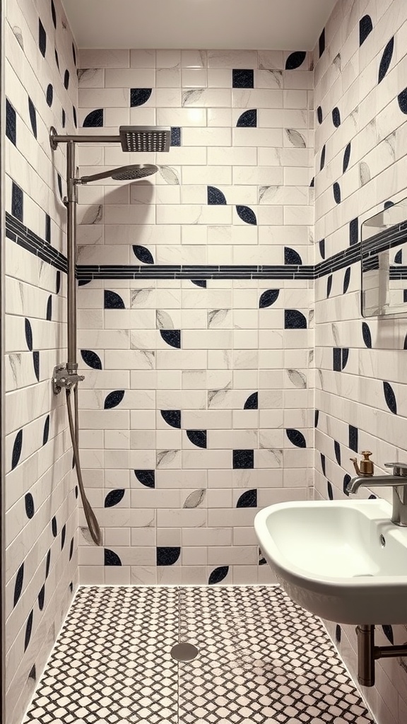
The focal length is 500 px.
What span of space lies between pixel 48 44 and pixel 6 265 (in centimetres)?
101

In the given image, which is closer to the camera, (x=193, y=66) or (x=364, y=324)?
(x=364, y=324)

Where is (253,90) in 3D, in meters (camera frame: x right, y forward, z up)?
(0.23, 2.32, 1.26)

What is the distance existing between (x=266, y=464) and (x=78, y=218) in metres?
1.45

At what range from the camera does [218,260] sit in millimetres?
2326

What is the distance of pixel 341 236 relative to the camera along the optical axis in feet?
6.40

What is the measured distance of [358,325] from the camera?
1.78 metres

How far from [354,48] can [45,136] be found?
1.16 m

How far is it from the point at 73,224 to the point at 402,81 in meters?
1.28

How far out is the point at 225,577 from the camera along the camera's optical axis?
237cm

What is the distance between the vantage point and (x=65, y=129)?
82.9 inches

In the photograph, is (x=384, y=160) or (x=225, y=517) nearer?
(x=384, y=160)

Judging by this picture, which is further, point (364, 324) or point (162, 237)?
point (162, 237)

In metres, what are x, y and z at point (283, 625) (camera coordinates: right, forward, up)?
(0.33, 2.04, -1.08)

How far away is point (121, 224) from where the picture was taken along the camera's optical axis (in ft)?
7.60

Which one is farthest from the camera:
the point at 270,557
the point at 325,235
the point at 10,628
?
the point at 325,235

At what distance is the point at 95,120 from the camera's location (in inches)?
91.3

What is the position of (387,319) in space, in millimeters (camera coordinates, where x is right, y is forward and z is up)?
(557, 1512, 129)

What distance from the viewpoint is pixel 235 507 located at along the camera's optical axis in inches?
92.9

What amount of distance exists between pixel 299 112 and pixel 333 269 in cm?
84

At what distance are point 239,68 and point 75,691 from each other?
8.58ft

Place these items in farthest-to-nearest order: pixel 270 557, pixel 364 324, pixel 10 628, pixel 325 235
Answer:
pixel 325 235
pixel 364 324
pixel 10 628
pixel 270 557

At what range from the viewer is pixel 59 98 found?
2014 mm
